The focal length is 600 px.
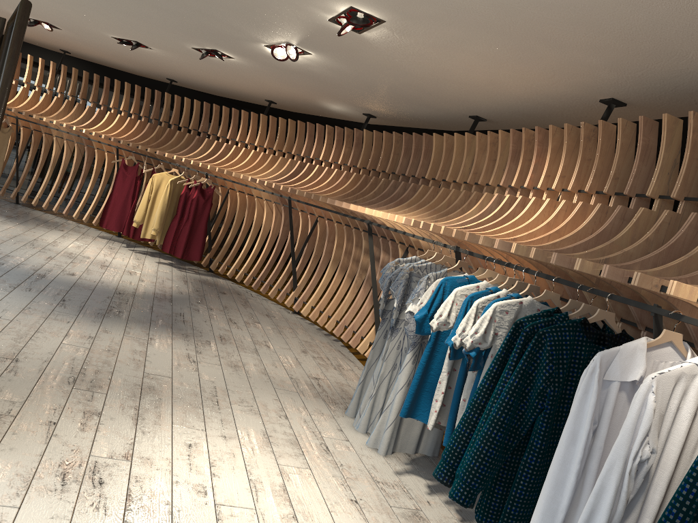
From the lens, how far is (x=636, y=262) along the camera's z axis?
3068 millimetres

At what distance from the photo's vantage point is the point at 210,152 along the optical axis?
369 inches

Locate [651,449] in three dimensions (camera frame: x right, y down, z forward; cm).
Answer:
(103, 67, 205)

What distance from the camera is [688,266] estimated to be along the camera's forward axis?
9.63 ft

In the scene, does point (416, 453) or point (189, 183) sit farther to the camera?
point (189, 183)

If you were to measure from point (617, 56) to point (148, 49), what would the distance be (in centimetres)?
624

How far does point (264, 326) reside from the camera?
21.8 feet

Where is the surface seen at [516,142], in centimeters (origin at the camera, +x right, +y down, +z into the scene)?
(139, -90, 503)

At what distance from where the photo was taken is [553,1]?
307cm

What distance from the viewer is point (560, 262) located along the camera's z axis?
9.66ft

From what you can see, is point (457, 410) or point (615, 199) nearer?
point (457, 410)

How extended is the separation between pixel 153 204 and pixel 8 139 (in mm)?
3076

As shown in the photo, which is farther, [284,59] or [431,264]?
[284,59]

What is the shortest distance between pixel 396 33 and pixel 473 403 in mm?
2717

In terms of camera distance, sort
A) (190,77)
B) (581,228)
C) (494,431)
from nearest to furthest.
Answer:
(494,431) < (581,228) < (190,77)

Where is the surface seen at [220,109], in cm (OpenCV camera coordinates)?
(-255, -280, 1198)

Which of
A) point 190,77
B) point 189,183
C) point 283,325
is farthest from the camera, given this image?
point 190,77

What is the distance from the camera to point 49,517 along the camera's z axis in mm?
2328

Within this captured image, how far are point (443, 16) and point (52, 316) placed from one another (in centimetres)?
371

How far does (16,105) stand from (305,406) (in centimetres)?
865

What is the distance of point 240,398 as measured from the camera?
4.23m

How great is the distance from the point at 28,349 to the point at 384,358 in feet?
7.84

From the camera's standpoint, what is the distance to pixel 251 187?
317 inches
